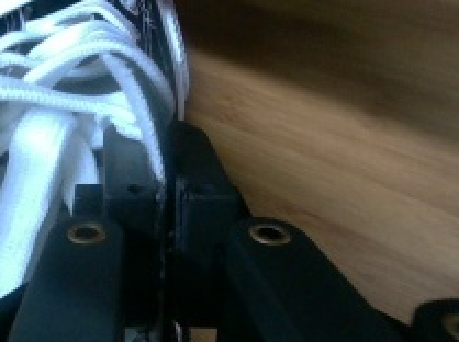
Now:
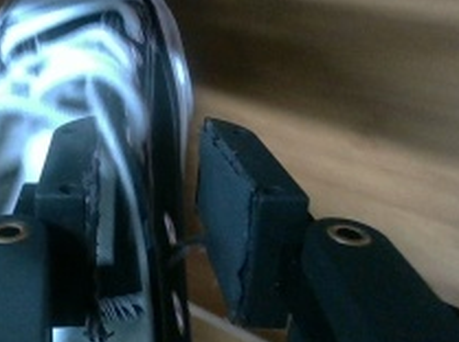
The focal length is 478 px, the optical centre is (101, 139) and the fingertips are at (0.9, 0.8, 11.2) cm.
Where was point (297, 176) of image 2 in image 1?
[301, 154]
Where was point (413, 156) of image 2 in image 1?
[423, 141]
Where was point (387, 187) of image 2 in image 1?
[393, 171]
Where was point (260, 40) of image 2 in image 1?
[271, 8]
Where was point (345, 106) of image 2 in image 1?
[356, 84]
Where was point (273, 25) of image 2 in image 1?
out of view
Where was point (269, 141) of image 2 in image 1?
[273, 115]
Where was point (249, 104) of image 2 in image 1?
[255, 75]
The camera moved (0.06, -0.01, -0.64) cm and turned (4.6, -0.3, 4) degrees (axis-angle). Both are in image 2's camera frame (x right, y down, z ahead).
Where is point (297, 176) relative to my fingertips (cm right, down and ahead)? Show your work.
Same point in image 1: (301, 154)
Lens distortion: small, but the point shifts too little to triangulate reliably
Estimated depth ≈ 17.6 cm
Right of the camera = (x − centre x) × depth / focal length = (297 − 101) × 17.6 / 478 = 7.2 cm
Down from the camera = (y − centre y) × depth / focal length = (176 − 139) × 17.6 / 478 = 1.4 cm
From the fingertips = (right, down, depth) − fingertips = (7.2, 1.4, 17.6) − (0.9, 0.8, 11.2) = (6.3, 0.6, 6.4) cm
Would closing now pinch that exact spot? no
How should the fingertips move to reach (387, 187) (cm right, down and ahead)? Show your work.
Same point in image 1: (393, 171)
Lens distortion: small
Corrected for the turn = (393, 171) rotated by (-4.6, 0.3, -4) degrees = (401, 189)
Disparity in x = 401 − 387 = 14 px
Pixels from centre = 401 − 101 = 300 px
Depth = (focal length × move right − pixels from centre × move ahead) / disparity = (478 × 0.06 − 300 × (-0.64)) / 14 = (28.68 − (-192)) / 14 = 220.68 / 14 = 15.8 cm
Right of the camera = (x − centre x) × depth / focal length = (387 − 101) × 15.8 / 478 = 9.5 cm
Down from the camera = (y − centre y) × depth / focal length = (187 − 139) × 15.8 / 478 = 1.6 cm
From the fingertips = (right, down, depth) − fingertips = (9.5, 1.6, 15.8) − (0.9, 0.8, 11.2) = (8.6, 0.8, 4.6) cm
Would closing now pinch that exact spot? no
